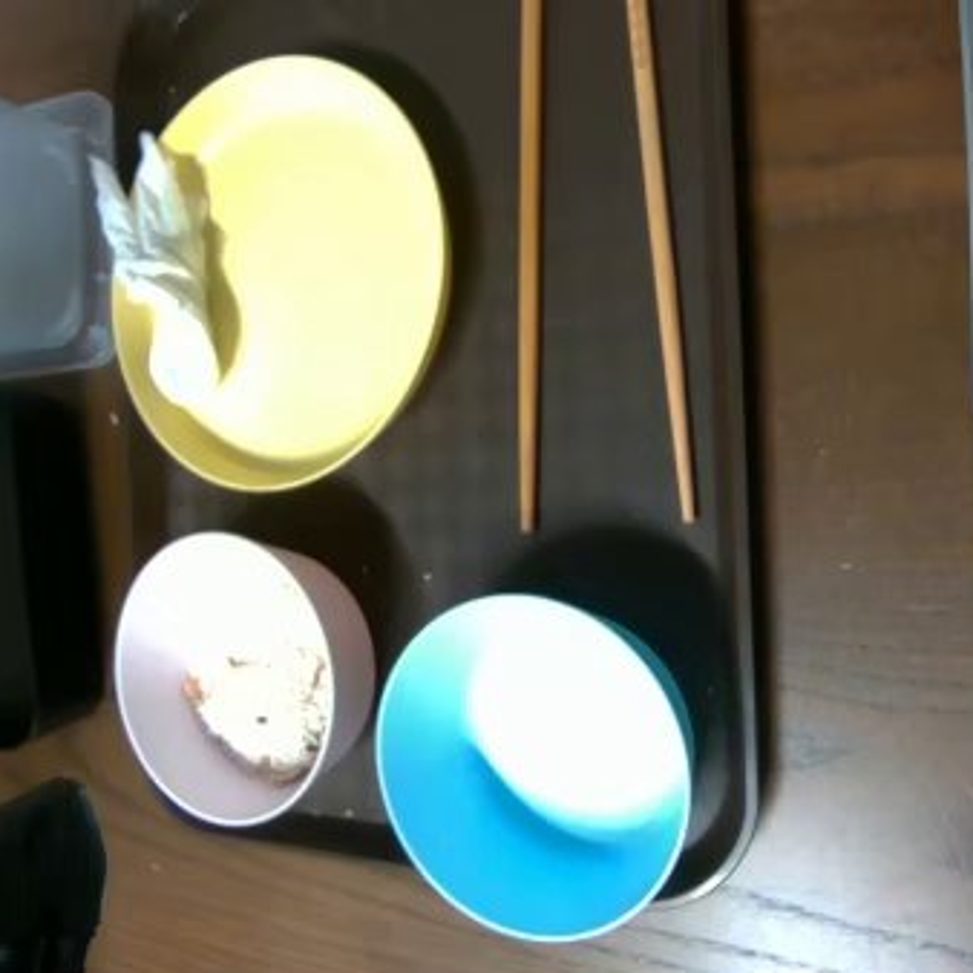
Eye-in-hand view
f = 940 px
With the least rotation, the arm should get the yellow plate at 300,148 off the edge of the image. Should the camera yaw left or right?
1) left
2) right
2)
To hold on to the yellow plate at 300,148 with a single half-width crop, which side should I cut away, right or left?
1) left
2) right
2)
